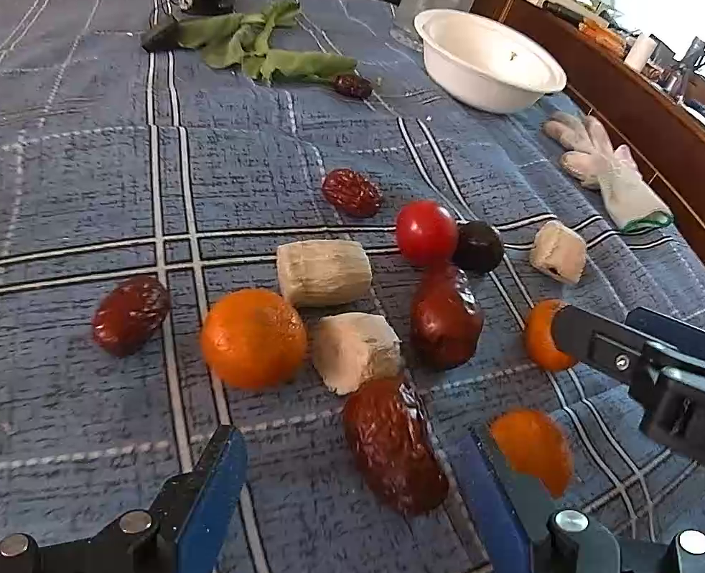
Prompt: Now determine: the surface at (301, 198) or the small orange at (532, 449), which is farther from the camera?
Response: surface at (301, 198)

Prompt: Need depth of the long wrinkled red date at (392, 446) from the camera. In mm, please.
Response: 121

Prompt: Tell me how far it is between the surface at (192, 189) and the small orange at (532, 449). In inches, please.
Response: 7.1

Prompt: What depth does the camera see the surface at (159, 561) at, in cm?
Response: 6.6

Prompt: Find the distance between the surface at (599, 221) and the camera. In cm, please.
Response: 27.8

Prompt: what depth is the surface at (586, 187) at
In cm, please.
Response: 33.4

